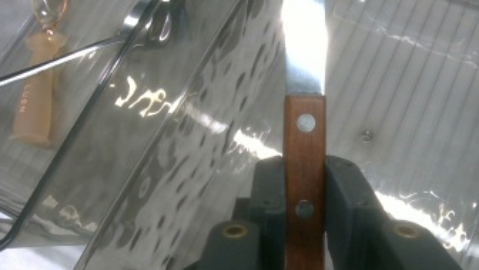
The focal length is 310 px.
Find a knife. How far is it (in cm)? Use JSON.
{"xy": [302, 15], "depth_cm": 8.4}
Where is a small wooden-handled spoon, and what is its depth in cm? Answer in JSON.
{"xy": [32, 126], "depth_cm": 19.6}
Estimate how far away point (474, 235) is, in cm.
17.2
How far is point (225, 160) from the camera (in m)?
0.191
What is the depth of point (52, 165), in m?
0.120
